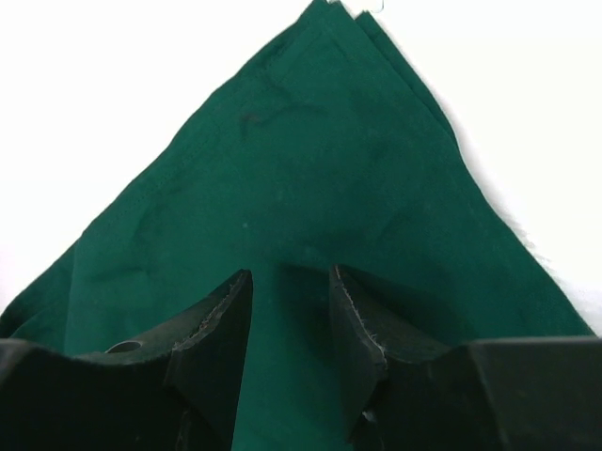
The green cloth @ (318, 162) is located 2 in from the end effector's fingertips.
